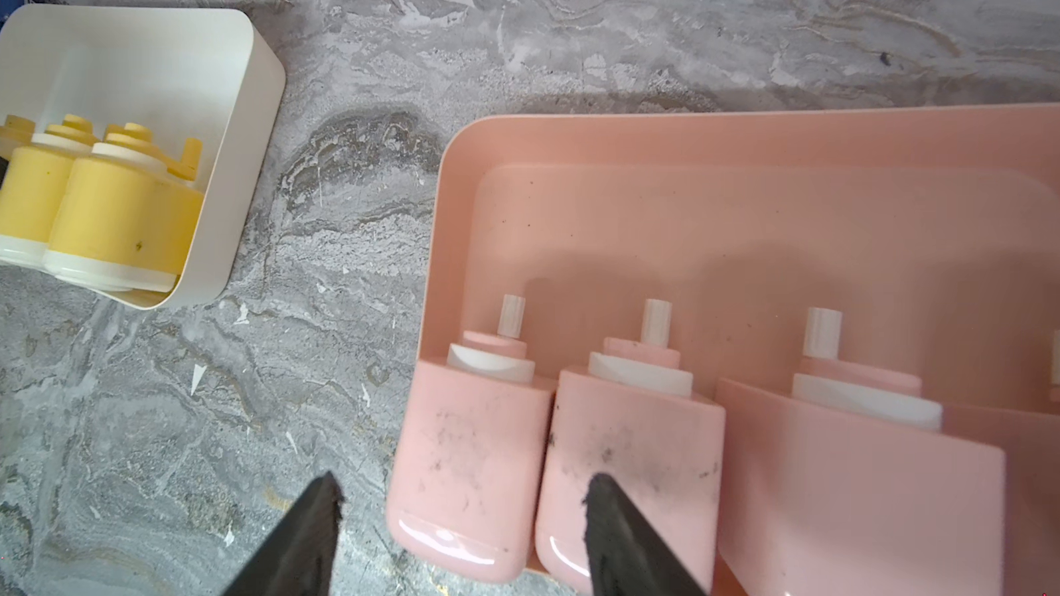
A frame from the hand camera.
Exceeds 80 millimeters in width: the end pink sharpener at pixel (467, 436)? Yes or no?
no

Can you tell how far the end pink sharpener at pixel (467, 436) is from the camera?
approximately 6.2 inches

